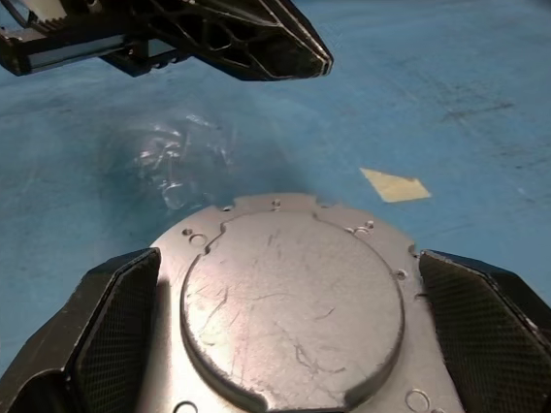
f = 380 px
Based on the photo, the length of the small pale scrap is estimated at 2.9 cm.
